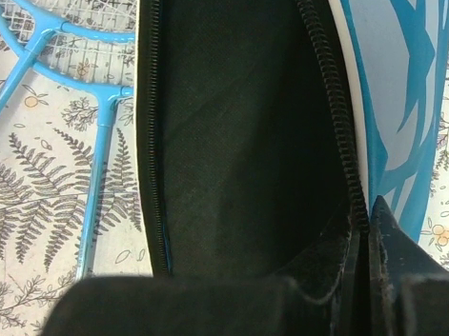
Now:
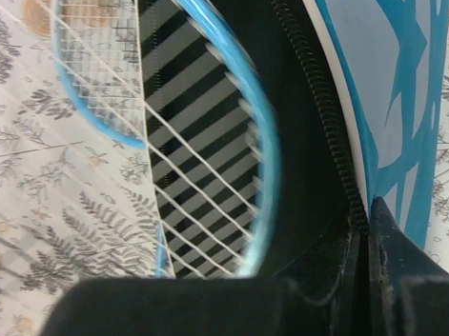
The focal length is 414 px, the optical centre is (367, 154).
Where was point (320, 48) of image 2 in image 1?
moved
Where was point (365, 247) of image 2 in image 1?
on the gripper
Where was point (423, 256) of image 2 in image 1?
on the gripper
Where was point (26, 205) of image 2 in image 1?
out of view
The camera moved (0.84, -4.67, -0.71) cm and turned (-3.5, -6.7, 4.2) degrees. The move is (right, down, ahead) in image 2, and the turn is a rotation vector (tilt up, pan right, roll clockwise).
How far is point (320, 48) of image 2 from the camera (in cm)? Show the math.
Match in image 1: it moved, so can't triangulate
Estimated depth ~ 10.7 cm
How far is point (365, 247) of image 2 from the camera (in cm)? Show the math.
Match in image 1: it moves with the camera, so can't triangulate
Estimated depth ~ 9.8 cm
